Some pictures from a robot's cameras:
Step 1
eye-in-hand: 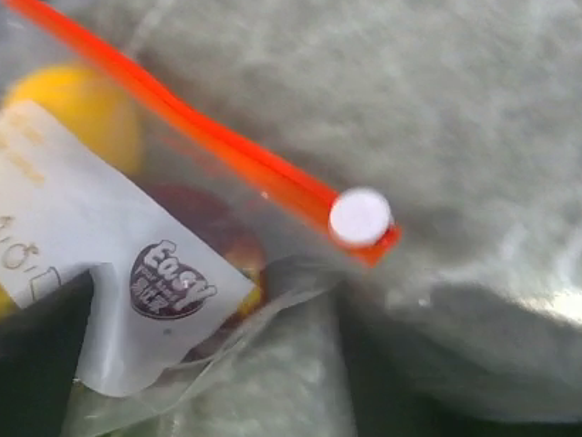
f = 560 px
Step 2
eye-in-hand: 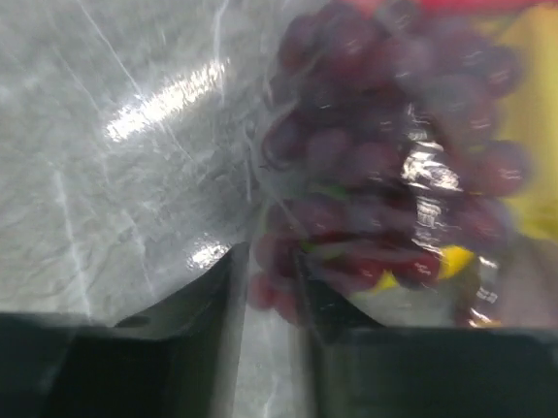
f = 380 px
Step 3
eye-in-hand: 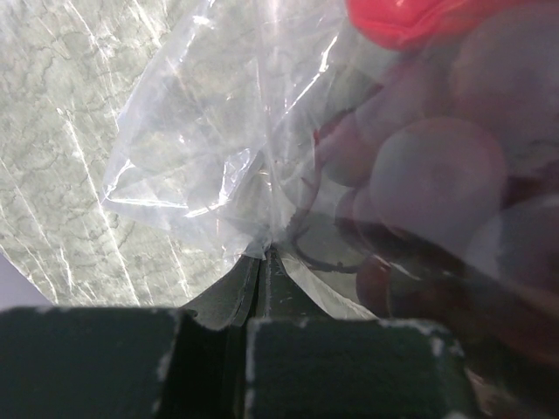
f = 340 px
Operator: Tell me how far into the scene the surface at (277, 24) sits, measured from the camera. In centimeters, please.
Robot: 9.8 centimetres
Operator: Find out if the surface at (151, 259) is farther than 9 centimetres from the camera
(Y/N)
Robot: Y
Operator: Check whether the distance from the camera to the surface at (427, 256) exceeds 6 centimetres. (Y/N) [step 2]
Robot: Y
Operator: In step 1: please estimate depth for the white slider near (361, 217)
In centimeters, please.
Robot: 13.7 centimetres
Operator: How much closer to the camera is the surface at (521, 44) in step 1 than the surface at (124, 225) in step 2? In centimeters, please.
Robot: 2.8 centimetres
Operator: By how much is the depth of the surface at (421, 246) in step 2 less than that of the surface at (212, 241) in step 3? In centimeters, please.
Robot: 3.0 centimetres
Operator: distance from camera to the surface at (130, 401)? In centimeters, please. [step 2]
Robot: 6.1 centimetres
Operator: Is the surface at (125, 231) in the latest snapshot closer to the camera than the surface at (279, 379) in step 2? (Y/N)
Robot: Y
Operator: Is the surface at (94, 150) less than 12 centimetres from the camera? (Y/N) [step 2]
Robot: N
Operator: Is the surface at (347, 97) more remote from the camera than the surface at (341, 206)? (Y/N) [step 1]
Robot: Y
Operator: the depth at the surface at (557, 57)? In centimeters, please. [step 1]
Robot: 17.8 centimetres
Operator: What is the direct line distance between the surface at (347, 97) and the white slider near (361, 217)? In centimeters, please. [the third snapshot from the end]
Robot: 8.9 centimetres
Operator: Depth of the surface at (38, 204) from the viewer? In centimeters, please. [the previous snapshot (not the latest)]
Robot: 20.2 centimetres
